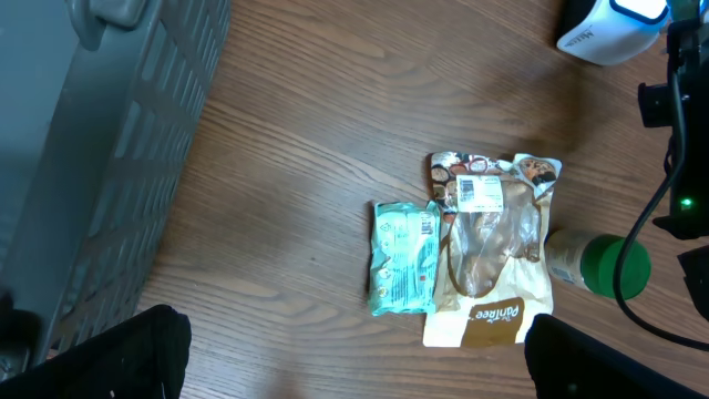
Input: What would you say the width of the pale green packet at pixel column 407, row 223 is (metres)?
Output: Best guess: 0.069 m.
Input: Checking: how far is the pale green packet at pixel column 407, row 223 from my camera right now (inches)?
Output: 15.0 in, roughly.
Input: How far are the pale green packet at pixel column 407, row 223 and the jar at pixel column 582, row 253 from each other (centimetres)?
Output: About 19.4 cm.
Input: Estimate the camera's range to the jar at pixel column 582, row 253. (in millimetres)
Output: About 387 mm.
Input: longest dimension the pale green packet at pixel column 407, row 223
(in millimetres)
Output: close to 115 mm
